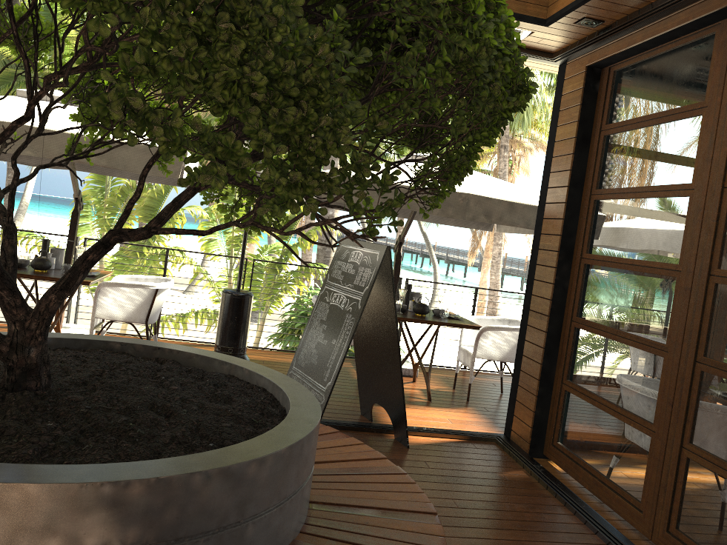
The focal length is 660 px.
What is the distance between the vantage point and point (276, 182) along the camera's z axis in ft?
4.07

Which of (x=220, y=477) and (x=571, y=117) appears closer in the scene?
(x=220, y=477)

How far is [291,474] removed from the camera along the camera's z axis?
1.89 metres

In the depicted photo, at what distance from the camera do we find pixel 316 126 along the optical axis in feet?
3.91

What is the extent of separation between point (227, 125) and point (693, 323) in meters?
2.63

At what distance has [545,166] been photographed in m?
5.05

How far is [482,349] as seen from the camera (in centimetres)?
625

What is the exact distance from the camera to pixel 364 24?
207 centimetres

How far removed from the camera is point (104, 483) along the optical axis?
145cm

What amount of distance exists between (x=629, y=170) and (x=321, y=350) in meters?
2.37

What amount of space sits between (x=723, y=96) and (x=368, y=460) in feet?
8.49

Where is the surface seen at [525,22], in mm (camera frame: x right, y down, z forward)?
(1067, -1652, 4299)

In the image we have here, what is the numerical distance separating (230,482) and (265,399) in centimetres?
77

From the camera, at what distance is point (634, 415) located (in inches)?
151

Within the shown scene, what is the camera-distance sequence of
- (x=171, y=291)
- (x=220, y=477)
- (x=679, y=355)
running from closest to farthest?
1. (x=220, y=477)
2. (x=679, y=355)
3. (x=171, y=291)

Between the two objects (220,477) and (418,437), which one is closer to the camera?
(220,477)

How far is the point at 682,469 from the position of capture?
3.40m

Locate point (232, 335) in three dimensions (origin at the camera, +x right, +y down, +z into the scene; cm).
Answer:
(-125, 60, 628)

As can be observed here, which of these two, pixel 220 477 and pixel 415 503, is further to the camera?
pixel 415 503

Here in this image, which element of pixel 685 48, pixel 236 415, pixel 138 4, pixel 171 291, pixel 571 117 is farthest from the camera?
pixel 171 291

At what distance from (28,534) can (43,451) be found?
293 mm

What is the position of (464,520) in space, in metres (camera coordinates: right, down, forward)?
(0.54, 1.33, 3.56)

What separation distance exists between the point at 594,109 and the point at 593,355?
1.74 m
